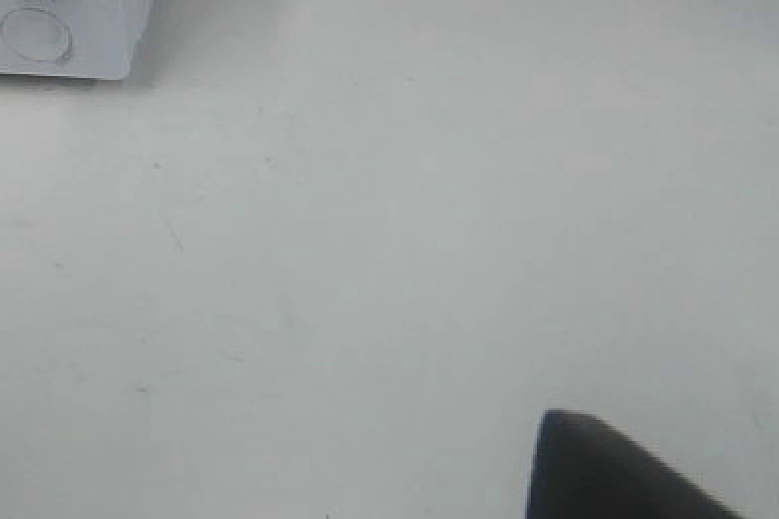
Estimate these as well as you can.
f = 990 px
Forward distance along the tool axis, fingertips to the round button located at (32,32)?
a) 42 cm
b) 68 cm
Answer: a) 42 cm
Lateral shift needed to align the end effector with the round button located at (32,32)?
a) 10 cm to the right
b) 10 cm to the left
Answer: b) 10 cm to the left
